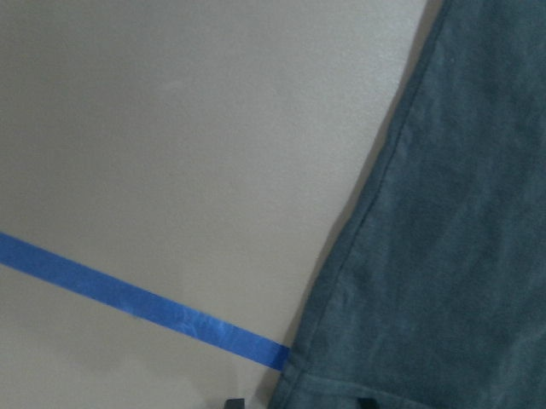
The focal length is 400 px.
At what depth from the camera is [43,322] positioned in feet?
0.47

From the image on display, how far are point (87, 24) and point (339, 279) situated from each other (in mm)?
136

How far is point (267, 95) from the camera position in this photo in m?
0.16

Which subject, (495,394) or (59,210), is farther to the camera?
(495,394)

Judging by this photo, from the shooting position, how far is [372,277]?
0.17 metres

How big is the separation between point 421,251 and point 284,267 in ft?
0.20

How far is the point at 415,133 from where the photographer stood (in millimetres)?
170

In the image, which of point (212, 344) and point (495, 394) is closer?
point (212, 344)

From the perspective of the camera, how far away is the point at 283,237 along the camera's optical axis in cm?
16.0

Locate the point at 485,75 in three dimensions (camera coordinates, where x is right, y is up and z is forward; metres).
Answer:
(0.095, 0.059, 0.177)

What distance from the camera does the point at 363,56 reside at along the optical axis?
0.16 metres

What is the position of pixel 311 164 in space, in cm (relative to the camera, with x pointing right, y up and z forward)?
(1.6, 1.7, 16.1)

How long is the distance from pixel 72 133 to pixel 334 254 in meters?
0.11

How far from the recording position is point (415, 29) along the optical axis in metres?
0.17

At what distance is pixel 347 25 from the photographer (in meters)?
0.16

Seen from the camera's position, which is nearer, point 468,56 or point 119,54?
point 119,54

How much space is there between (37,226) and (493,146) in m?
0.19

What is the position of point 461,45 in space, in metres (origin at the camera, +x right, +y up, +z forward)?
(0.083, 0.071, 0.174)

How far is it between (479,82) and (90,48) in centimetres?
16.1

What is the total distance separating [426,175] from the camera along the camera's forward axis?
0.17 metres
